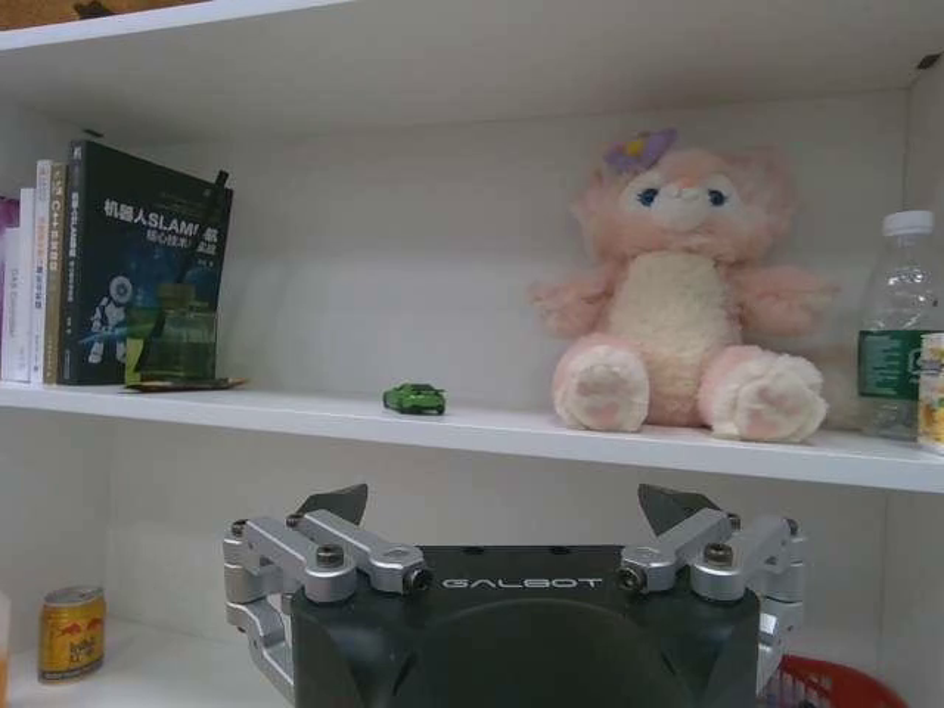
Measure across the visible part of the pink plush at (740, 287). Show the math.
Physical size ≈ 20.3 cm
Edge pixels: (577, 277), (833, 293)
Size in pixels = √((833 − 577)² + (293 − 277)²) = 256 px
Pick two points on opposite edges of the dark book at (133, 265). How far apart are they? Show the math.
Physical size ≈ 18.0 cm
Edge pixels: (64, 261), (220, 270)
Size in pixels = √((220 − 64)² + (270 − 261)²) = 156 px
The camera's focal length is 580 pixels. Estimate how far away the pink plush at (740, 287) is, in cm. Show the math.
Distance from the camera = focal length × physical size / size in pixels = 580 × 20.3 / 256 = 46.0 cm
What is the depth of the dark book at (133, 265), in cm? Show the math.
Distance from the camera = focal length × physical size / size in pixels = 580 × 18.0 / 156 = 66.9 cm
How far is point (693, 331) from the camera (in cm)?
45.9
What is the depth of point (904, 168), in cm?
53.8
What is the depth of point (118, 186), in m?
0.619
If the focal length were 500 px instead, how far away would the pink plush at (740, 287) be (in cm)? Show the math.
Distance from the camera = focal length × physical size / size in pixels = 500 × 20.3 / 256 = 39.6 cm
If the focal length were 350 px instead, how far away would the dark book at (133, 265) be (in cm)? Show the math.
Distance from the camera = focal length × physical size / size in pixels = 350 × 18.0 / 156 = 40.4 cm
